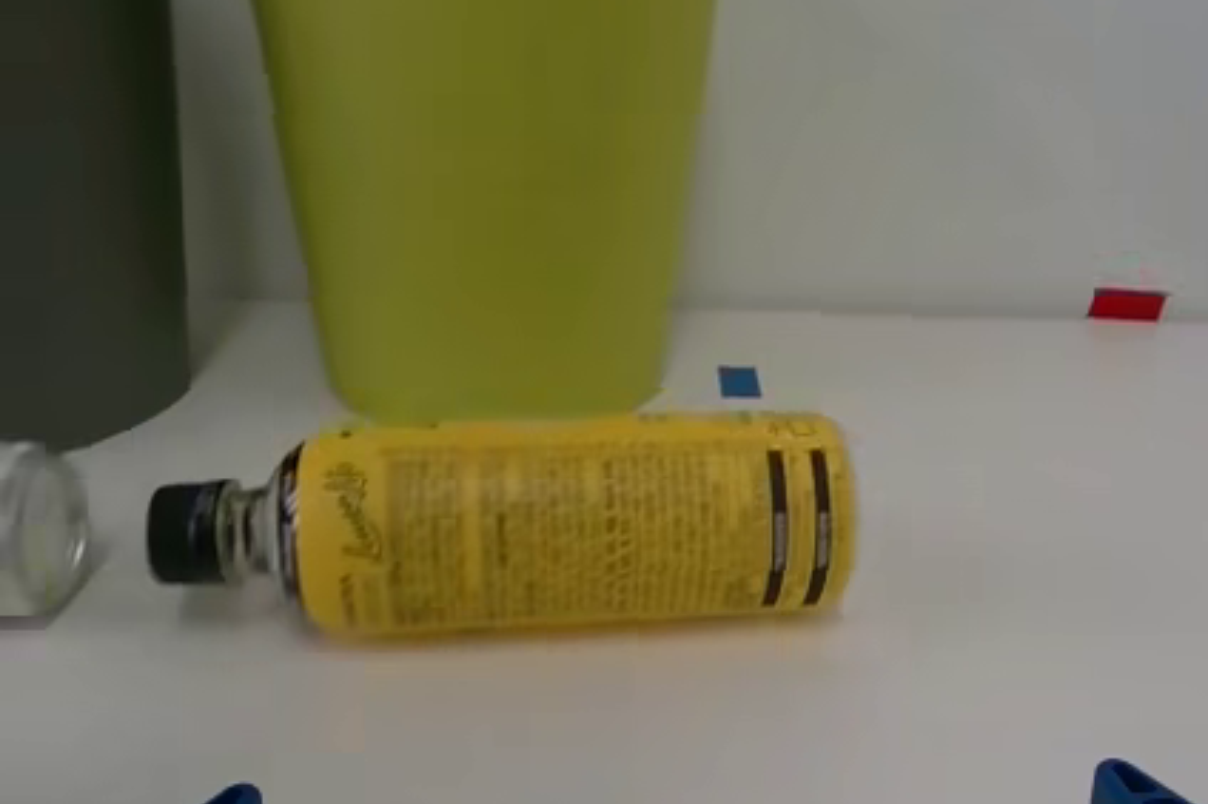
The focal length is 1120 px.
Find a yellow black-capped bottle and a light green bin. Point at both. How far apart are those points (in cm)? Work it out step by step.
Yellow black-capped bottle: at (542, 526), depth ≈ 31.6 cm
Light green bin: at (480, 104), depth ≈ 39.5 cm
Gap in the image plane ≈ 15.0 cm
Depth gap = 39.5 - 31.6 = 7.9 cm
Distance = sqrt(gap in the image plane^2 + depth gap^2) = sqrt(15.0^2 + 7.9^2) = 17.0 cm
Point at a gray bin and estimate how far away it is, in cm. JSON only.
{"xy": [84, 109], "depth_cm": 39.0}
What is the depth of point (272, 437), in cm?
45.8
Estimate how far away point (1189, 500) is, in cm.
45.4
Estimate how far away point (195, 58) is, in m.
0.522
